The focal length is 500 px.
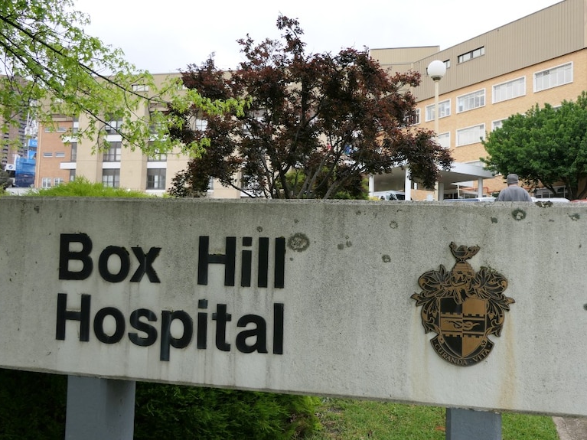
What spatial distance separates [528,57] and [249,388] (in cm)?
3959

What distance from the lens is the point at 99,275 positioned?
2679 mm

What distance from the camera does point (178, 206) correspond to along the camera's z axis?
2604 mm

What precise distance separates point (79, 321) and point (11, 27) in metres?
5.72

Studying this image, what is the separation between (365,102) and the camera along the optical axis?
789 cm

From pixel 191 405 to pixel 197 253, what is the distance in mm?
1165

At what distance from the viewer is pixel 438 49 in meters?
48.5

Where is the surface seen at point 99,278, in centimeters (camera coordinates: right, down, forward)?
(-102, 31, 268)

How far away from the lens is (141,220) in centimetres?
263

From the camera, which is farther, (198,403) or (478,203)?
(198,403)

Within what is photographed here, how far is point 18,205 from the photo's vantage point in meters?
2.75

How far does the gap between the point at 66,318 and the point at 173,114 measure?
617 cm

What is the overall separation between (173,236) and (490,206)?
156cm

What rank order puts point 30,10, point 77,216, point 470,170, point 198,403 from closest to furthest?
point 77,216, point 198,403, point 30,10, point 470,170

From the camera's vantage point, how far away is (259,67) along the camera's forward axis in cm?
846

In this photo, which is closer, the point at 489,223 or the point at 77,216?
the point at 489,223

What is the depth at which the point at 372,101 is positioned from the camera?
7.97m

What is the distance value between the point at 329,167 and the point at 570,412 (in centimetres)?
727

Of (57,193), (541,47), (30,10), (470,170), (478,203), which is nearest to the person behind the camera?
(478,203)

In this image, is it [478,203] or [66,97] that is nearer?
[478,203]

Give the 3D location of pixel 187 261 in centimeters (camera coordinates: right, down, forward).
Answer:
(-54, 21, 259)

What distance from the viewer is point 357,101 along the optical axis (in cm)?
798

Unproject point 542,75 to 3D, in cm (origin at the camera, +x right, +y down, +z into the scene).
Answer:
(1778, -1034, 3548)
